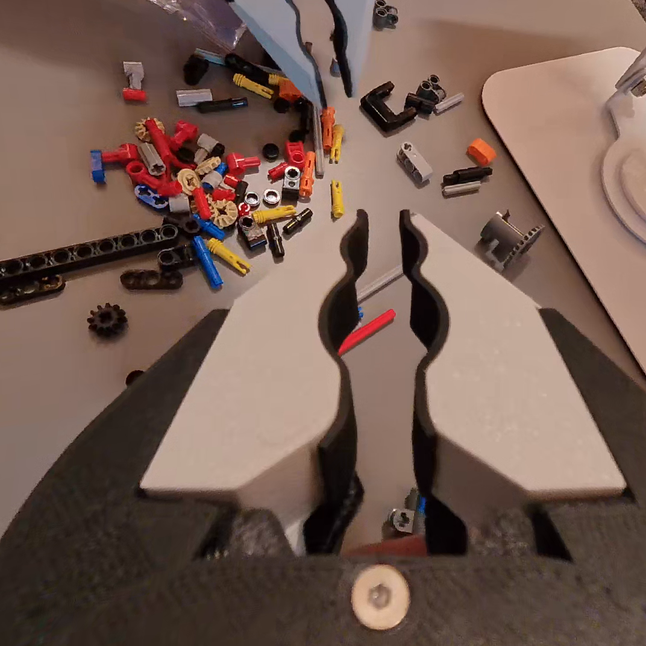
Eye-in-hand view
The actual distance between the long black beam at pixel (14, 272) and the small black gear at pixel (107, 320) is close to 3.7 centimetres.
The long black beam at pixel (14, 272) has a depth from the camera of 20.1 centimetres.
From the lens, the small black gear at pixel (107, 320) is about 20.6 centimetres away.
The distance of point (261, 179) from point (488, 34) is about 19.5 centimetres.
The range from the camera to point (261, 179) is 23.7 centimetres.
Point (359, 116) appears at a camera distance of 25.7 centimetres.
